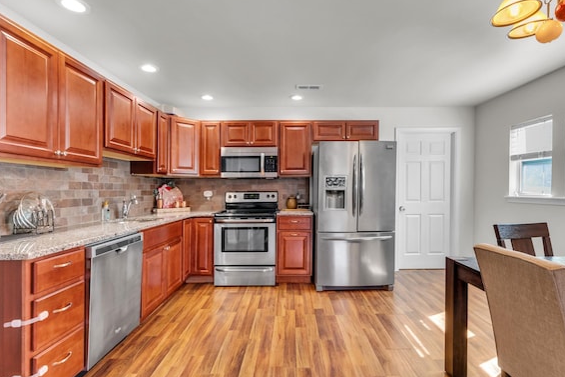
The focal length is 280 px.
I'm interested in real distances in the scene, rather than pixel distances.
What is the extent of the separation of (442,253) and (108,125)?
177 inches

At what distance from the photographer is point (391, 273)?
11.1 ft

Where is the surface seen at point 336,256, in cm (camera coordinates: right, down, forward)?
(65, 82, 338)

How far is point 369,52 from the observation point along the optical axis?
2.47 meters

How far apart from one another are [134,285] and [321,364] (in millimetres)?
1569

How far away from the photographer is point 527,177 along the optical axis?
3.33m

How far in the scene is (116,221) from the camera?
2782mm

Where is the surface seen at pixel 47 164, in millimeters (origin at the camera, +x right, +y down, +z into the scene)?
(-1696, -172, 2022)

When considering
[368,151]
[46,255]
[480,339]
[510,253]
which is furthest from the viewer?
[368,151]

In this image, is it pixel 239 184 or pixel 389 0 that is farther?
pixel 239 184

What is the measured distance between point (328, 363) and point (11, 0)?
10.4 ft

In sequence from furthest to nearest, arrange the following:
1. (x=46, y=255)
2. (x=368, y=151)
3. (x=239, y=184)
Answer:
(x=239, y=184) → (x=368, y=151) → (x=46, y=255)

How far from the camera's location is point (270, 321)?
2.56 meters

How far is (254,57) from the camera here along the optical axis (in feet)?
8.45

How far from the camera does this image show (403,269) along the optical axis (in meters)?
4.17

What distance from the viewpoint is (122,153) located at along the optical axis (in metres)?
2.66

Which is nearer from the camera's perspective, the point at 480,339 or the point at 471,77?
the point at 480,339

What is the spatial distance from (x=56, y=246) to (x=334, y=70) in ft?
8.70

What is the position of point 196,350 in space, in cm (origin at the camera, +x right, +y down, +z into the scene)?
(-65, 121, 209)

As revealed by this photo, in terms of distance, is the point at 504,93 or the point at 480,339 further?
the point at 504,93

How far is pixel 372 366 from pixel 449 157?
336cm

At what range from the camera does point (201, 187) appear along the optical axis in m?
4.20

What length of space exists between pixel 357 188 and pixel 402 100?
145cm
